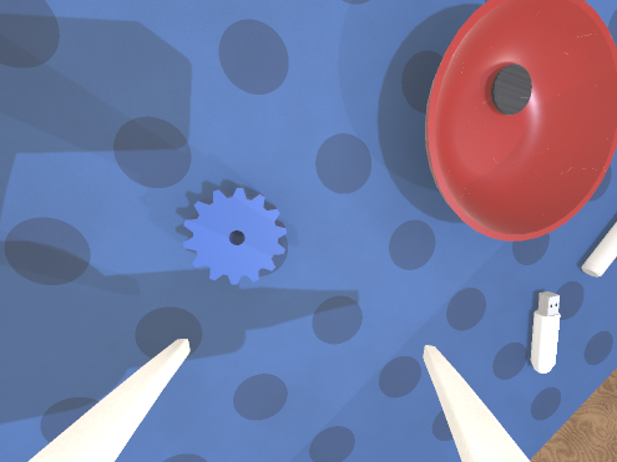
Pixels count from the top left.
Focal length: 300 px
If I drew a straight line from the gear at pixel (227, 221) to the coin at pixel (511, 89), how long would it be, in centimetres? 13.9
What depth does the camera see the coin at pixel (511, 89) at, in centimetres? 13.1
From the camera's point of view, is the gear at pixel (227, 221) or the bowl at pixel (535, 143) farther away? bowl
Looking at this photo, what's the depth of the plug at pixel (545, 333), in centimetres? 15.8
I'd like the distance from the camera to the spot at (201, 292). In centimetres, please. 13.3
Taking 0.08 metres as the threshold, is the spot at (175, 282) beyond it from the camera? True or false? true
